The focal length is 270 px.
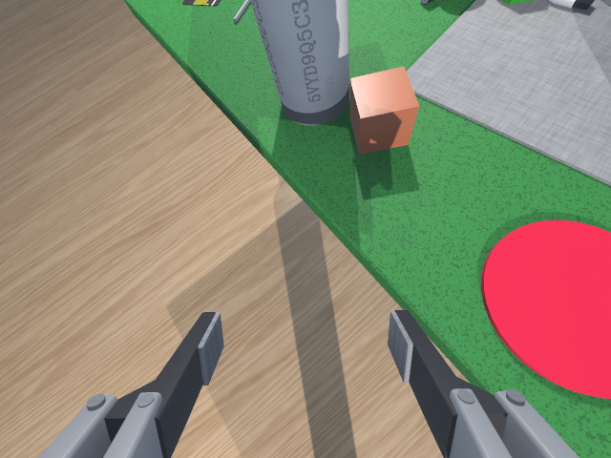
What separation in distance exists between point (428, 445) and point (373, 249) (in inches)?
28.94

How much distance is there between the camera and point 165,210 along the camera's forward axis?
3.441 feet

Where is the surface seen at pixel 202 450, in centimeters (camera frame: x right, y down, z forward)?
(-27.5, 59.4, 73.2)

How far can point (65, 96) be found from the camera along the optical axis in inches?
55.97

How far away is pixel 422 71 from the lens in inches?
9.72

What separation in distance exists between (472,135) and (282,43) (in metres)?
0.160

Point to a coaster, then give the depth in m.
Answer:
(555, 301), 0.162 m

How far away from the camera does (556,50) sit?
0.232 m

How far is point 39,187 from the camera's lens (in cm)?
120.2

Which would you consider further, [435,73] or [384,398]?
[384,398]

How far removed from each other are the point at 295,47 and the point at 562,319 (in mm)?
233

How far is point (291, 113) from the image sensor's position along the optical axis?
242 mm

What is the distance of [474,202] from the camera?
0.196m

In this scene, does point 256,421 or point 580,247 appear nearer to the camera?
point 580,247

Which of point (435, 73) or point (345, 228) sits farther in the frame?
point (435, 73)

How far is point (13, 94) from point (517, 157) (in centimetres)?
229.1

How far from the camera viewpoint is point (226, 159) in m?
1.095

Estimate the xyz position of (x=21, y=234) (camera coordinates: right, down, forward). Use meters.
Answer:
(-1.160, 0.021, 1.118)

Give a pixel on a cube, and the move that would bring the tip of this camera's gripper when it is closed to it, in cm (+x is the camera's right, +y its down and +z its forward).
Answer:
(382, 110), offset (5.3, -13.2, 5.5)
